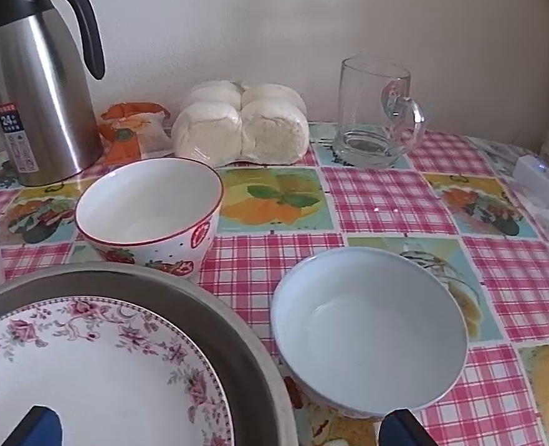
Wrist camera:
Operator: Let me know the depth of the surface at (x=127, y=354).
Robot: About 19.4 cm from the camera.
Operator: Looking at this photo, what's the depth of the surface at (x=494, y=164)?
Robot: That's 48.2 cm.
Operator: 60 cm — is the surface at (x=153, y=132) closer than that to the camera? Reply YES or NO.
Robot: YES
Operator: Estimate how far from the lens the surface at (x=68, y=98) is.
Robot: Depth: 39.2 cm.
Operator: Could you estimate how far the surface at (x=230, y=433) is from the camera?
Robot: 14.3 cm from the camera.
Operator: From this vantage point, how far off is the surface at (x=20, y=295)?
Robot: Close to 19.9 cm.
